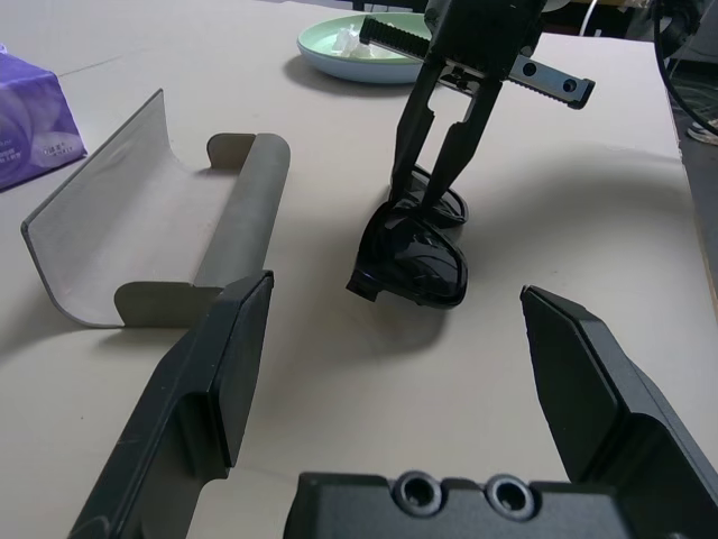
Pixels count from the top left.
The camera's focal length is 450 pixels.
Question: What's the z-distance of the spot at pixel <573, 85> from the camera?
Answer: ~20.2 centimeters

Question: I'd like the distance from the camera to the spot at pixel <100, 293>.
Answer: ~22.4 centimeters

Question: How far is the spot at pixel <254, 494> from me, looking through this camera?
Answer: ~15.6 centimeters

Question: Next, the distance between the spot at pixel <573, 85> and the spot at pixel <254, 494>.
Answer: ~21.8 centimeters

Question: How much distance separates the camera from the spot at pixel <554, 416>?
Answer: ~10.2 centimeters

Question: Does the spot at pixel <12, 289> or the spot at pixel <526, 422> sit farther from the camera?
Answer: the spot at pixel <12, 289>

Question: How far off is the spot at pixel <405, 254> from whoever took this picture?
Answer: ~21.4 centimeters

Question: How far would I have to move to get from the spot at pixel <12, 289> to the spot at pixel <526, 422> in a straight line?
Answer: ~25.7 centimeters

